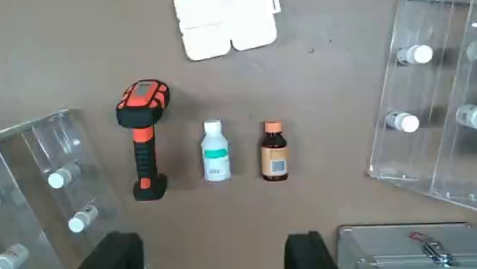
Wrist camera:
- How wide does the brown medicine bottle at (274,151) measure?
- Close to 47 mm.
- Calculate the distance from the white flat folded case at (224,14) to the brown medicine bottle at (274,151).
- ~238 mm
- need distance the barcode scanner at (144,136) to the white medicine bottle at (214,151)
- I get 115 mm.
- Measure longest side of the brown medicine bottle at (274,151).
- close to 100 mm
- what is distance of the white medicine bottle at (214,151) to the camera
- Roughly 559 mm from the viewpoint.
